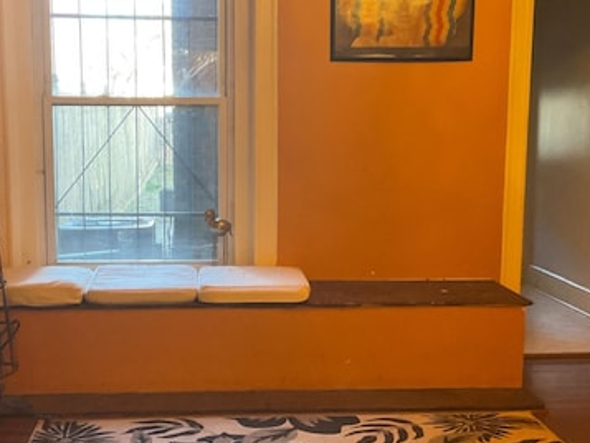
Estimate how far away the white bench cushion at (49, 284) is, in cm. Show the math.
Edges: (6, 285), (88, 285)
True size ≈ 35.9 cm
Size in the image = 88 − 6 = 82 px
Focal length ≈ 830 px
Distance = focal length × true size ÷ size in the image = 830 × 35.9 ÷ 82 = 363.4 cm
